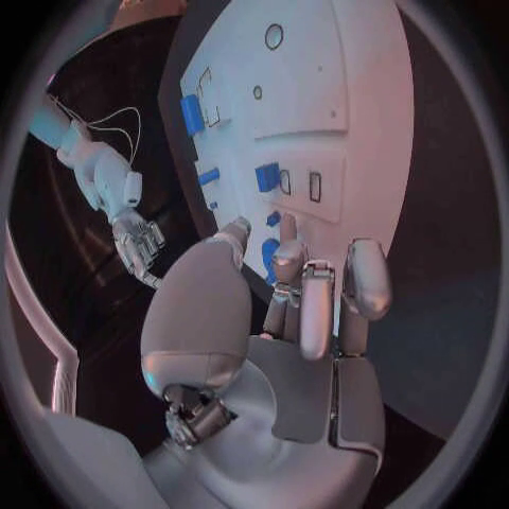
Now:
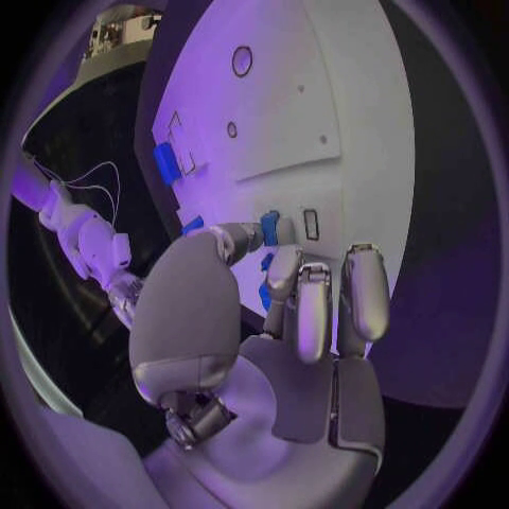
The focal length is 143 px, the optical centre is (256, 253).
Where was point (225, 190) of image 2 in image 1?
[244, 145]
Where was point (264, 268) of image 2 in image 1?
[269, 223]
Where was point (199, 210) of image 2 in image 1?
[217, 162]
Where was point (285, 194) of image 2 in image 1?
[296, 156]
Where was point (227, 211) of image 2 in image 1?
[243, 165]
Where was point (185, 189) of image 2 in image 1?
[206, 140]
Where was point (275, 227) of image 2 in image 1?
[283, 184]
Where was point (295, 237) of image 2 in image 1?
[300, 195]
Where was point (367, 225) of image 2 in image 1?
[364, 198]
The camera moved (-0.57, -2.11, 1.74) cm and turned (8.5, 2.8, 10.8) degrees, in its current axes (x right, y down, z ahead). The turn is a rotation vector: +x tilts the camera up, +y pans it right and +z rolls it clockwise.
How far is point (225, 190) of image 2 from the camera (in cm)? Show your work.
In image 1: (244, 145)
Lens distortion: too large to triangulate
Estimated depth: about 16.8 cm
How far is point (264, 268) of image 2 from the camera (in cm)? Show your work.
In image 1: (269, 223)
Lens distortion: too large to triangulate
Estimated depth: about 17.1 cm
